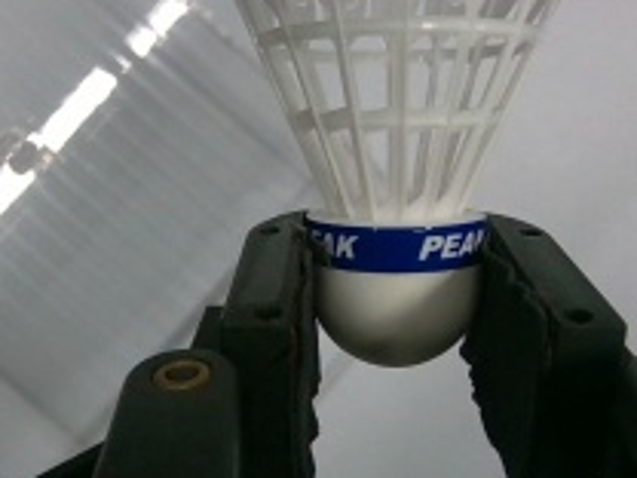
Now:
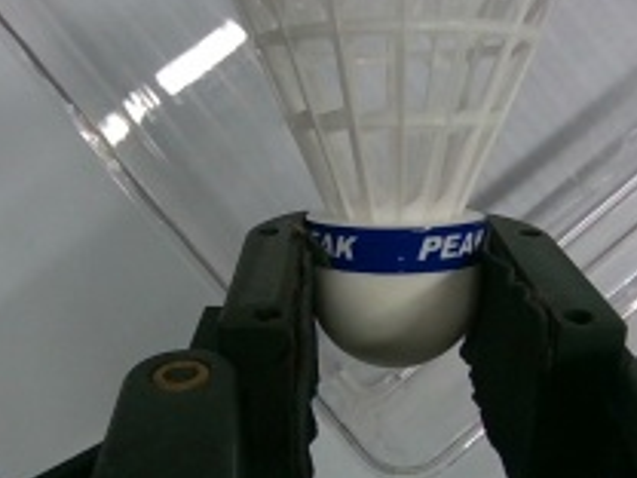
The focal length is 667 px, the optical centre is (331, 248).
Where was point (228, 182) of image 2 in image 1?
[0, 346]
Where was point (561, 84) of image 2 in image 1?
[232, 232]
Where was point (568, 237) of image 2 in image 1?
hidden
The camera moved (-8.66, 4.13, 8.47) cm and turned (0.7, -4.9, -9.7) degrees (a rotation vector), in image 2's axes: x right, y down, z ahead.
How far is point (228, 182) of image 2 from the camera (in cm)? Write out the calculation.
In image 1: (0, 346)
Lens distortion: small
Corrected for the turn = (0, 346) rotated by (-0.7, 4.9, 9.7) degrees = (56, 300)
Disparity in x = 56 − 228 = -172 px
Pixels from centre = 56 − 331 = -275 px
Depth = (focal length × move right − pixels from centre × move ahead) ÷ disparity = (667 × (-8.66) − (-275) × 8.47) ÷ (-172) = (-5776.22 − (-2329.25)) ÷ (-172) = -3446.97 ÷ (-172) = 20.0 cm
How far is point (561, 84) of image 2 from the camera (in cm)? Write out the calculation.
In image 1: (232, 232)
Lens distortion: small
Corrected for the turn = (232, 232) rotated by (-0.7, 4.9, 9.7) degrees = (293, 229)
Disparity in x = 293 − 561 = -268 px
Pixels from centre = 293 − 331 = -38 px
Depth = (focal length × move right − pixels from centre × move ahead) ÷ disparity = (667 × (-8.66) − (-38) × 8.47) ÷ (-268) = (-5776.22 − (-321.86)) ÷ (-268) = -5454.36 ÷ (-268) = 20.4 cm
